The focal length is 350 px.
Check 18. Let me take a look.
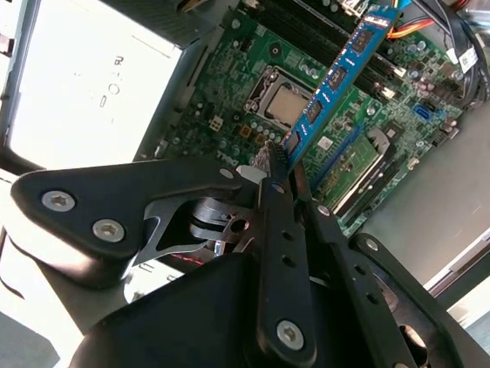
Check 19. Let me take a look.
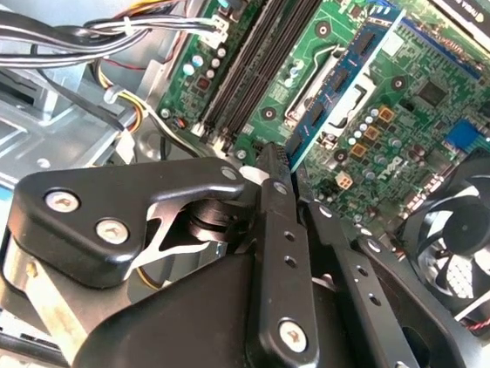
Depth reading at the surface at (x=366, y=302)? Approx. 82 mm
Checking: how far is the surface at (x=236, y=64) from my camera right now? Approx. 257 mm
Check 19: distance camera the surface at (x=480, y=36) Approx. 188 mm
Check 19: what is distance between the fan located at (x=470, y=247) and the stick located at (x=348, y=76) Approx. 147 mm
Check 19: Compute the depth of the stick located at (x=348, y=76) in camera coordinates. Approx. 146 mm
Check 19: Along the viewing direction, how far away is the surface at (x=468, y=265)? Approx. 212 mm
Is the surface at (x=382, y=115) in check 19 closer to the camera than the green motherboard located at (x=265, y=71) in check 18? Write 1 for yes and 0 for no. 1
